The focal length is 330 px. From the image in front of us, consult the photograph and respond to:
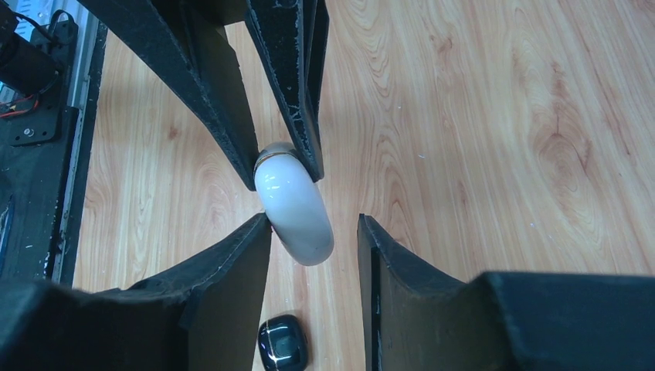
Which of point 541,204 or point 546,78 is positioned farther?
point 546,78

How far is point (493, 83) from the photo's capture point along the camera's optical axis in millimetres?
372

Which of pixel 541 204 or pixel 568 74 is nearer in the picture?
pixel 541 204

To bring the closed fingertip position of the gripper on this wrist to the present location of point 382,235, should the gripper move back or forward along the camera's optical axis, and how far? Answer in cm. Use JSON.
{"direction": "back", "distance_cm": 3.6}

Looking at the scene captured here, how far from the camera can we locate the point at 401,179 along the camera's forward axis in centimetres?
35.5

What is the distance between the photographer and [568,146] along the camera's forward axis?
339mm

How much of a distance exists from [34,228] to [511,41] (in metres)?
0.619

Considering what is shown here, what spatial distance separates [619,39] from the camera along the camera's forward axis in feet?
1.198

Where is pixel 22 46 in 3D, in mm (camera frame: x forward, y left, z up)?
(420, 385, 175)

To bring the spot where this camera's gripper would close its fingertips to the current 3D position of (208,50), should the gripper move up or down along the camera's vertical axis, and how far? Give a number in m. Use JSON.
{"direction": "up", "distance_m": 0.068}

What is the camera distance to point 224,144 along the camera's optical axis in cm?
13.0

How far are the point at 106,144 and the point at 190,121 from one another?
0.117 m

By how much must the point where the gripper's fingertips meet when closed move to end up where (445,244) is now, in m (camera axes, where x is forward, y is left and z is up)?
(0.180, -0.126, -0.043)

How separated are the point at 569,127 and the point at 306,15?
14.04 inches

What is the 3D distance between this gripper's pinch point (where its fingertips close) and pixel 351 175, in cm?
22.1

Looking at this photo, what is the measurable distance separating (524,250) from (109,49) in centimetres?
59.3

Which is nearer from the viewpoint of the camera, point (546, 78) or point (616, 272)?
point (616, 272)

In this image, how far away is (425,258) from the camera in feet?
1.075

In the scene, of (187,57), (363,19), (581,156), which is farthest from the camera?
(363,19)

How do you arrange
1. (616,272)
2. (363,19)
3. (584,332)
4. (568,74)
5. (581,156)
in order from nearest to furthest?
(584,332)
(616,272)
(581,156)
(568,74)
(363,19)

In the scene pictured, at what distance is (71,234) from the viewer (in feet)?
1.310

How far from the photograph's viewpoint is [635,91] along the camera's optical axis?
1.132ft

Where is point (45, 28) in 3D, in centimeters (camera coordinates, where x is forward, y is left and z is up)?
(50.8, 43.0, 24.0)

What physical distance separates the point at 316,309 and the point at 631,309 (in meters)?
0.320

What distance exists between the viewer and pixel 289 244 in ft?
0.441

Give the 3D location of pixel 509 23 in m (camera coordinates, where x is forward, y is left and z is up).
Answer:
(0.392, -0.221, 0.191)

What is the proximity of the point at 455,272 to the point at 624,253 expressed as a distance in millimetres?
153
